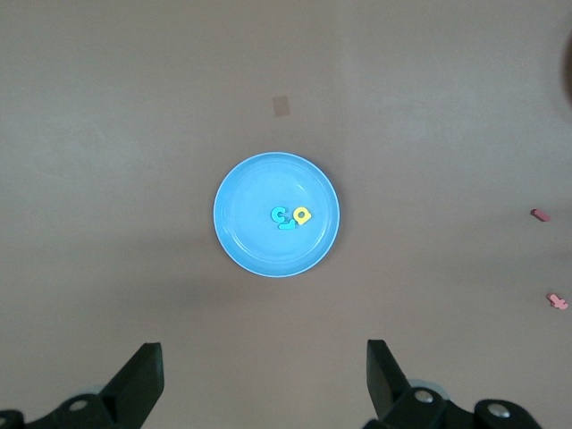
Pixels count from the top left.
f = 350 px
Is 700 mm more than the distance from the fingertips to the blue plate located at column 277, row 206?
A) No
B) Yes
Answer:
B) Yes
